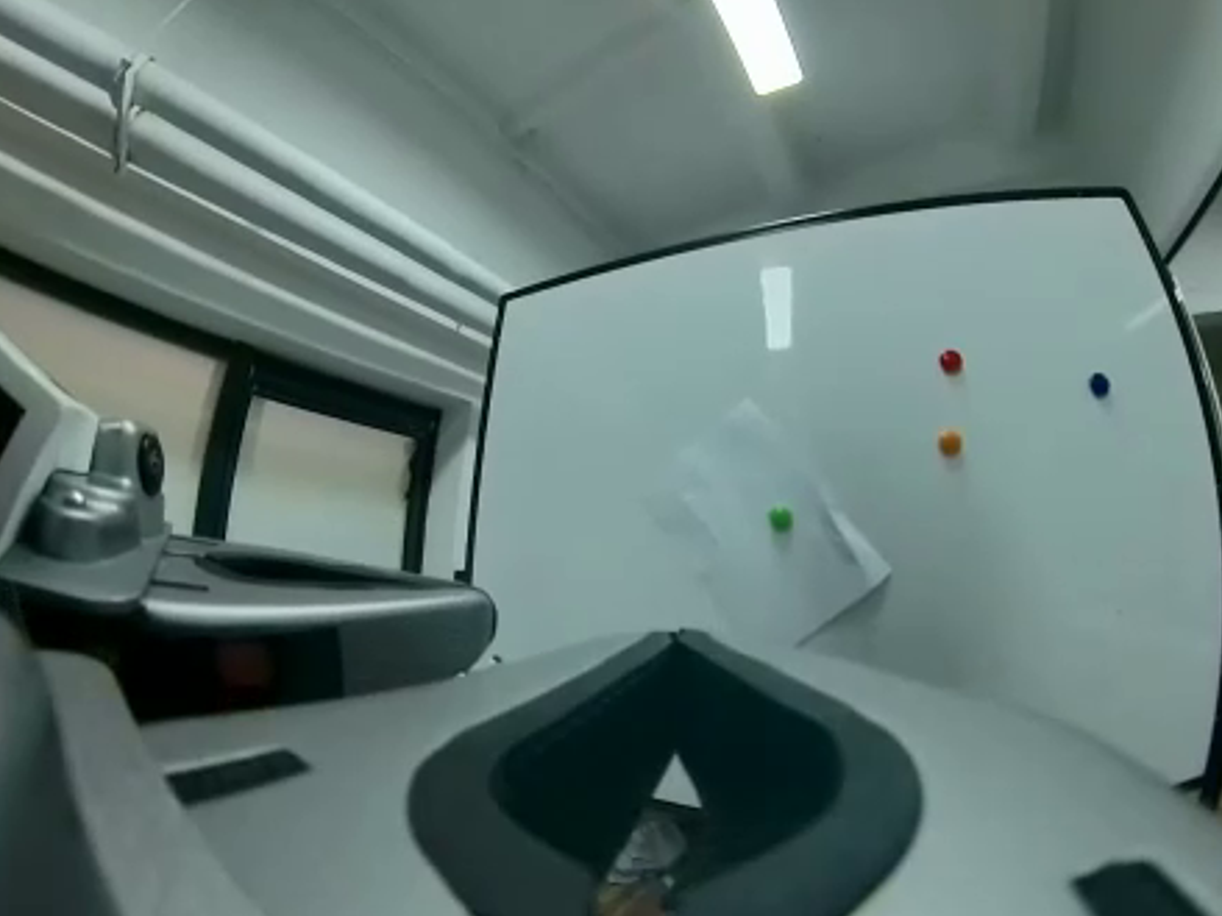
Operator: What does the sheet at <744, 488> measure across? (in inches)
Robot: ~7.8 in
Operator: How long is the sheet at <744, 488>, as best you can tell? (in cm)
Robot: ~29.9 cm
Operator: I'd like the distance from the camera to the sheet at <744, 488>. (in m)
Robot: ~0.556 m
